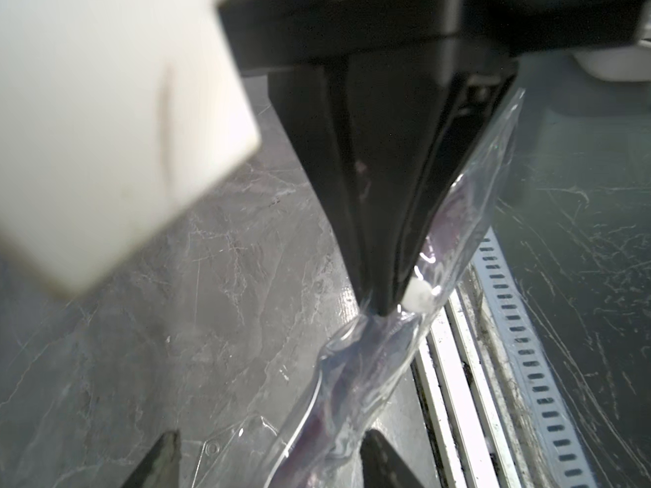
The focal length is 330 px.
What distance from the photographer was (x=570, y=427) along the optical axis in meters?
0.34

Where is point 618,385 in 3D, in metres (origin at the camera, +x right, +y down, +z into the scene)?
(0.286, 0.133, 0.370)

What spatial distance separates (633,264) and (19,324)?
666 millimetres

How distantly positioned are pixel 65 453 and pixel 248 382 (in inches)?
6.15

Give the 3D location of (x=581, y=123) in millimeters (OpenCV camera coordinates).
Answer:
(366, -162, 551)

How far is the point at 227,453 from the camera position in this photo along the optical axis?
26.2 cm

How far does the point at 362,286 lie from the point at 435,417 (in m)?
0.26

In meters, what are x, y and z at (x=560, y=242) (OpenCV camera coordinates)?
(0.274, 0.000, 0.440)

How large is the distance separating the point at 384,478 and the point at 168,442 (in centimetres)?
5.4

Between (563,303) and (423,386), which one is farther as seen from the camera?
(563,303)

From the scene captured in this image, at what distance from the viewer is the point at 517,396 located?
341 millimetres

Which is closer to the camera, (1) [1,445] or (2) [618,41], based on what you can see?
(2) [618,41]

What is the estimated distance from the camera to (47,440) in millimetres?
234

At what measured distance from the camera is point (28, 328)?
10.48 inches

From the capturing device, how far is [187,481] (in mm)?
246

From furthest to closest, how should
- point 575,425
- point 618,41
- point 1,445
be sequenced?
point 575,425, point 1,445, point 618,41

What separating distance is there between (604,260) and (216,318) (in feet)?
1.48

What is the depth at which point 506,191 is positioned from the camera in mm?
463

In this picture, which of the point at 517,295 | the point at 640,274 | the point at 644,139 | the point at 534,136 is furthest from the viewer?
the point at 644,139

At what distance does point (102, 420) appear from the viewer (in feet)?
0.82

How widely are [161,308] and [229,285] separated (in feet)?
0.23

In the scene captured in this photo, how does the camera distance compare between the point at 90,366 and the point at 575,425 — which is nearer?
the point at 90,366

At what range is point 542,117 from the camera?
1.782 ft
